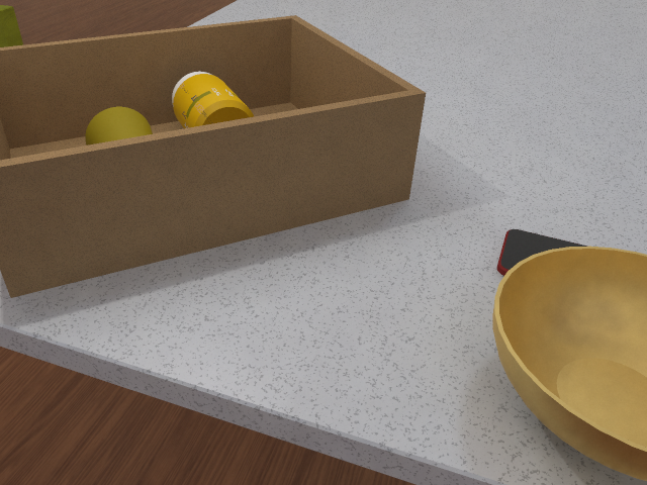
**Checking: how far is the bowl near (618, 358) from my camera right now? I need it in centimetres. Round it. Number only.**
44

**how far the bowl near (618, 358) from the spot at (507, 278)
I need it in centimetres. Round it. Number only.**
11

**Would you say the spot at (507, 278) is behind the spot at (221, 126), depth-wise, from the camera's view? Yes or no?**
No

**depth of the spot at (98, 78)
I need it in centimetres. Round it. Number only.**
67

